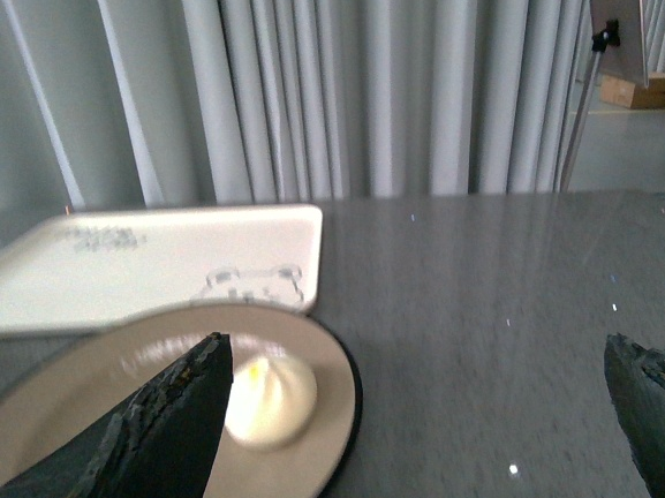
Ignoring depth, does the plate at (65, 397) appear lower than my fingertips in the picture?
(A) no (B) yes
B

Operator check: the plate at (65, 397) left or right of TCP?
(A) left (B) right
A

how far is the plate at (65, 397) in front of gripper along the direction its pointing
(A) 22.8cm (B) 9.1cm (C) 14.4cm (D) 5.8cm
C

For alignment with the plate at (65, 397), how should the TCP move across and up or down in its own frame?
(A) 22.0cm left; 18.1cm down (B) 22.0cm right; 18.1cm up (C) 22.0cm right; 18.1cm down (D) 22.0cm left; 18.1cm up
A

